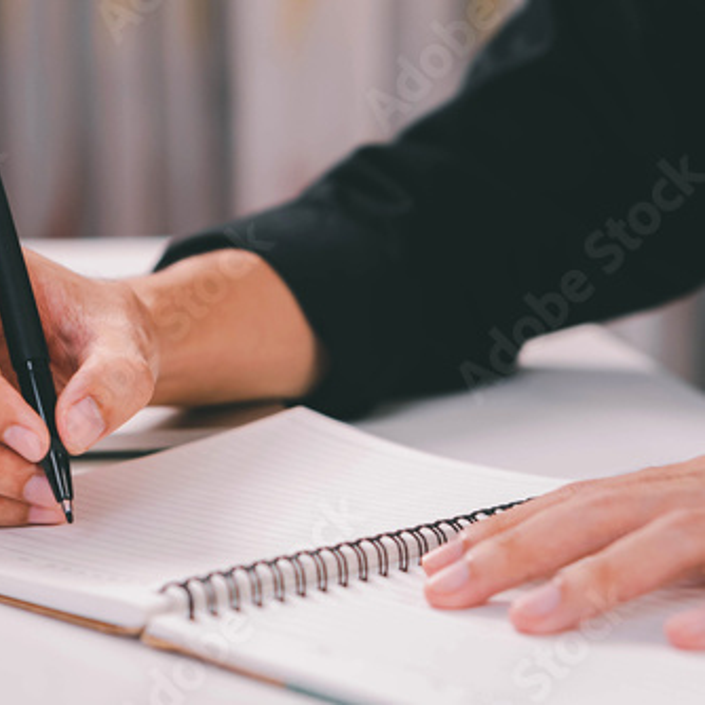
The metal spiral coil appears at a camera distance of 0.578 m.
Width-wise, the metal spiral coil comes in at 0.012 m.
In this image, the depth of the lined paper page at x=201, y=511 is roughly 0.647 m.
